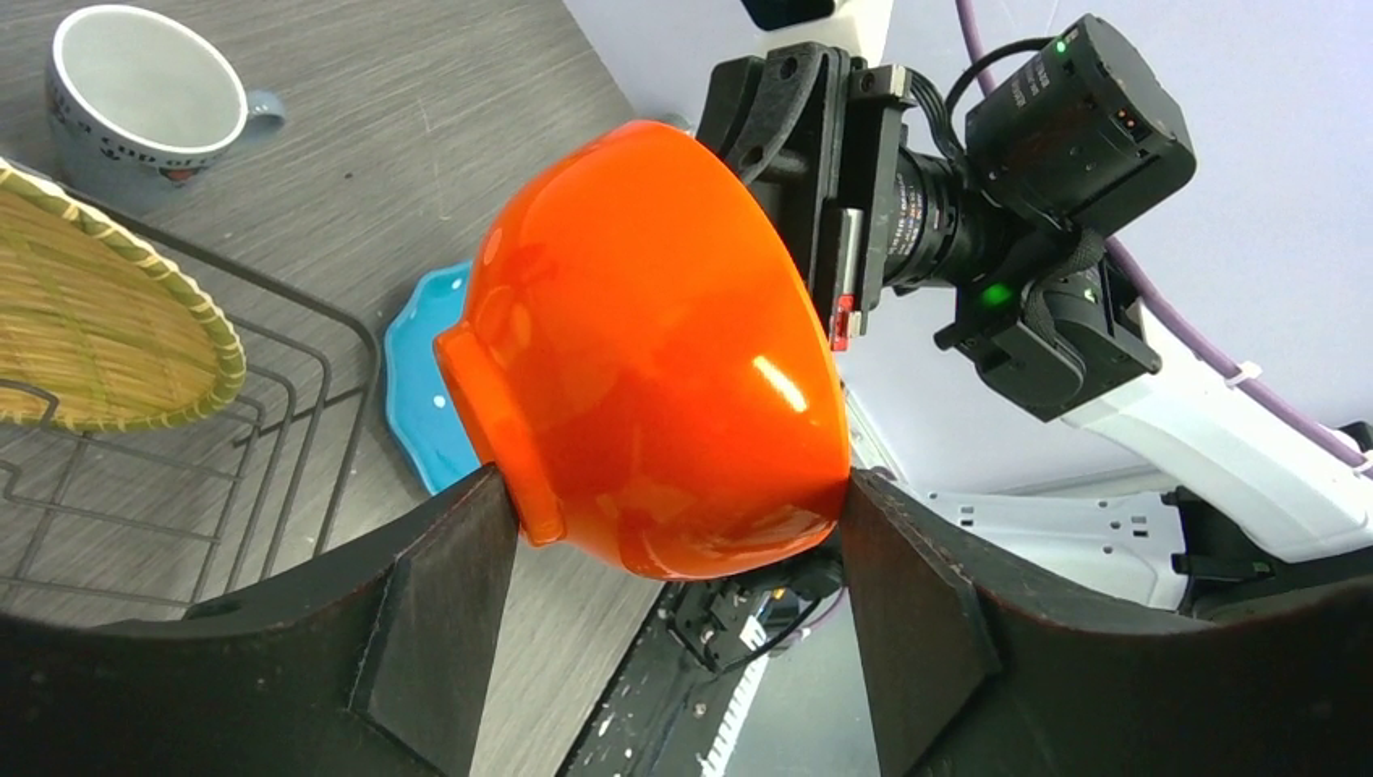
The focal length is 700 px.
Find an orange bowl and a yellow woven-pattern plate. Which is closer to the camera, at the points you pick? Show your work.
Orange bowl: pixel (637, 365), depth ~ 12.3 cm
Yellow woven-pattern plate: pixel (117, 335), depth ~ 25.9 cm
Comparison: 12.3 < 25.9
Answer: orange bowl
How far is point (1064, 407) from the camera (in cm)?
32.6
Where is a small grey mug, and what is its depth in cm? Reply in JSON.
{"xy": [154, 112], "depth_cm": 34.1}
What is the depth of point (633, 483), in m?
0.130
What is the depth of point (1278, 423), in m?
0.349
